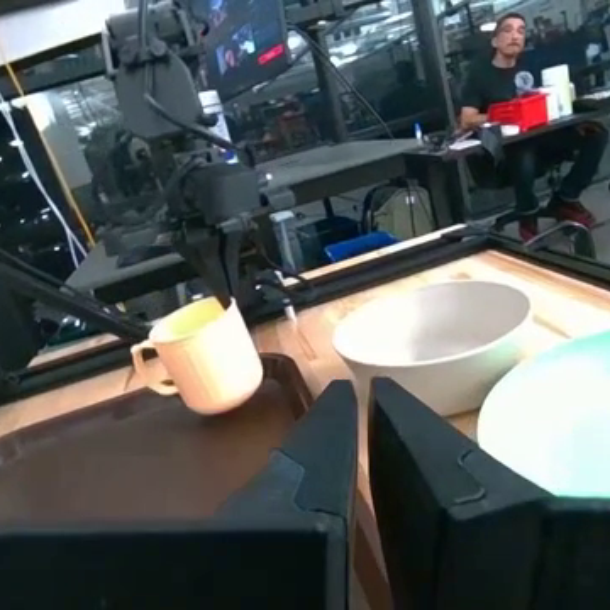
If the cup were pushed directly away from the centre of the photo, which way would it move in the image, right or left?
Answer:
Left
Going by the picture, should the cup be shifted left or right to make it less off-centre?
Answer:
Right
